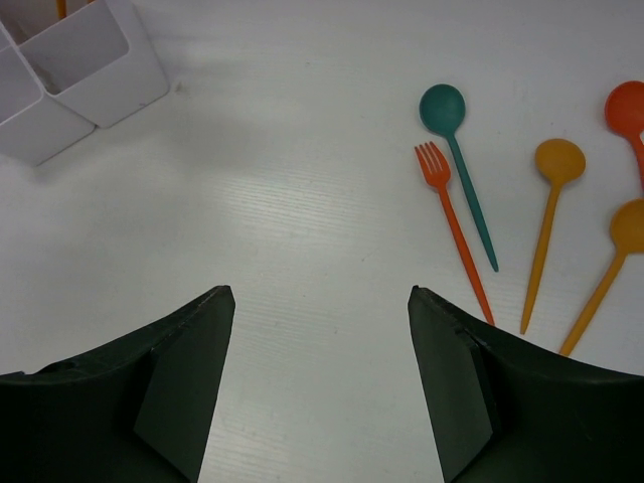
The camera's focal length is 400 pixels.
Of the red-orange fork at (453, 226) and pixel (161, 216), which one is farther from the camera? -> Pixel (161, 216).
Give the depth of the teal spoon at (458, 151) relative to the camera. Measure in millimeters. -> 359 mm.
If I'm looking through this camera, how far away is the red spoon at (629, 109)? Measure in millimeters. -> 337 mm.
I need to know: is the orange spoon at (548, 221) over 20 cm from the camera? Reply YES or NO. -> YES.
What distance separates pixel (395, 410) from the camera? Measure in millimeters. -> 333 mm.
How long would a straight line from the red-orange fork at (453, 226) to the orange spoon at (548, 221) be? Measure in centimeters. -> 7.9 cm.
